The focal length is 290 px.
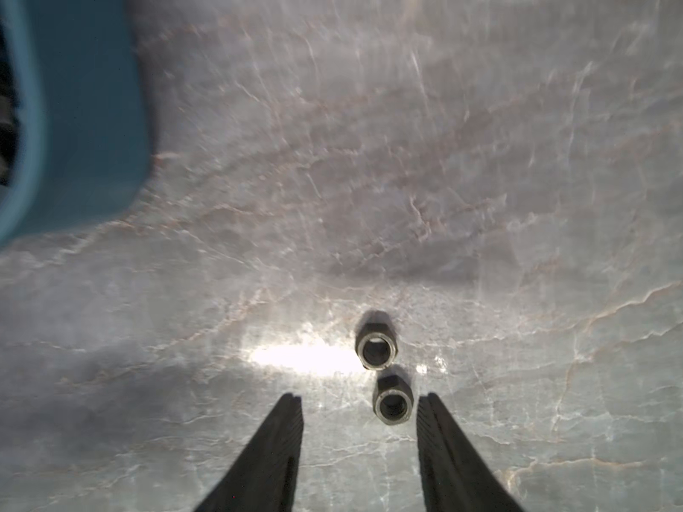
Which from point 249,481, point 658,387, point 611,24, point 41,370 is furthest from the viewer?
point 41,370

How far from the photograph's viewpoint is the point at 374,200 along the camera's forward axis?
15.0cm

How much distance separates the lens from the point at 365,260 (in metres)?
0.155

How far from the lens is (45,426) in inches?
7.23

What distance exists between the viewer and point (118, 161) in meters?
0.125

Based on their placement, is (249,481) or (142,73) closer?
(249,481)

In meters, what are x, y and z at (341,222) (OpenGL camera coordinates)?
(0.000, 0.017, -0.153)

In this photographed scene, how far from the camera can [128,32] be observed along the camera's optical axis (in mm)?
137

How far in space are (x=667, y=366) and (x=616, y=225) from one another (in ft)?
0.277

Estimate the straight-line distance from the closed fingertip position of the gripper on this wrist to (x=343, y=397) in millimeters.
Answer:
78

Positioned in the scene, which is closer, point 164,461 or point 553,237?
point 553,237

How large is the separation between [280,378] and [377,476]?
82 millimetres

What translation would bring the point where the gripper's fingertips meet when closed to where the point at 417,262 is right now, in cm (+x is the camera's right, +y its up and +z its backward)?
(3.6, 4.6, -5.7)

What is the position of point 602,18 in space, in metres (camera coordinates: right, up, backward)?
(0.127, 0.107, -0.130)

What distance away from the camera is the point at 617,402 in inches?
6.28

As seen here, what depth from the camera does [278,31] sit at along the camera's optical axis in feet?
0.461

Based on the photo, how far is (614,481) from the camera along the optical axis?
0.549 ft

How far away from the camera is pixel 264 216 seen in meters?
0.155

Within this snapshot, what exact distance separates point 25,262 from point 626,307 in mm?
333

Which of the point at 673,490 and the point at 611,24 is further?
the point at 673,490

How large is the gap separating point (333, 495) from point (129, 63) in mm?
242

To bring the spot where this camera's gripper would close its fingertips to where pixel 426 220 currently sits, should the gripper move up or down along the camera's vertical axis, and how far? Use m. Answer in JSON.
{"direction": "up", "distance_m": 0.066}

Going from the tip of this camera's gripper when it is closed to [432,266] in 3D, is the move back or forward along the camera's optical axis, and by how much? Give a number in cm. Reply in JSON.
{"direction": "forward", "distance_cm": 5.7}

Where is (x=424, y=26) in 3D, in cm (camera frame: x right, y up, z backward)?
(4.1, 10.4, -13.6)

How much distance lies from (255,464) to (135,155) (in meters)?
0.133

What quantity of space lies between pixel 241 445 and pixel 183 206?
0.442 ft

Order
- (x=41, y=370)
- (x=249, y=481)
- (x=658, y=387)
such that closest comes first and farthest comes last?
1. (x=249, y=481)
2. (x=658, y=387)
3. (x=41, y=370)
